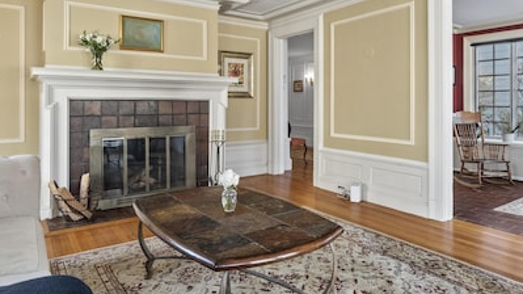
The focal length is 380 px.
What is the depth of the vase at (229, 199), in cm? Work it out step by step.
Endpoints: (229, 186), (229, 213)
Physical size ≈ 16.8 cm
Apparent size = 213 - 186 = 27 px
Depth = focal length * physical size / apparent size = 380 * 16.8 / 27 = 236.4 cm
